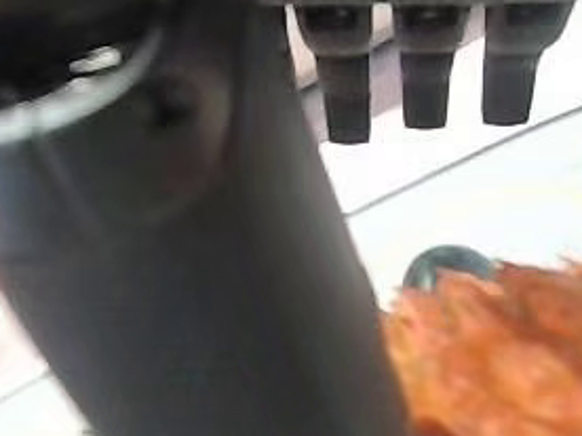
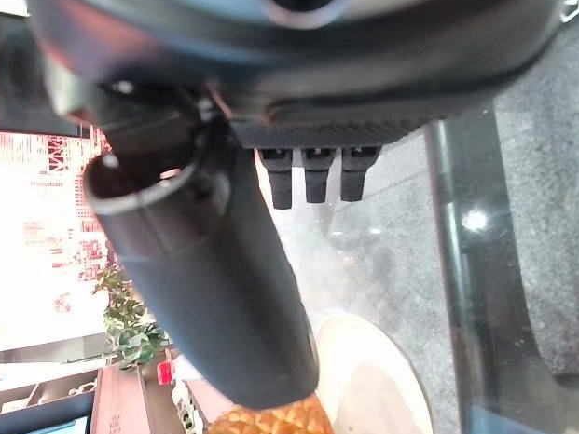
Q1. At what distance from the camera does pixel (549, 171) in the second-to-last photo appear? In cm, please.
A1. 29.3

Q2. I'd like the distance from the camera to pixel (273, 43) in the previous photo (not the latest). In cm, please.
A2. 6.0

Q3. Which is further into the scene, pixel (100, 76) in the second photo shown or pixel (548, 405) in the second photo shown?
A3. pixel (548, 405) in the second photo shown

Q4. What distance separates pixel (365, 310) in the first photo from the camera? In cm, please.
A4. 7.0

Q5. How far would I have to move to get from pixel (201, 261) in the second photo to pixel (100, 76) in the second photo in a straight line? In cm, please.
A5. 3.4

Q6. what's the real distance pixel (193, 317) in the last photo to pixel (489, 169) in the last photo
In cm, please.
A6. 26.6

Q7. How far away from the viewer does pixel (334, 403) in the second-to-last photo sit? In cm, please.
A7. 6.7

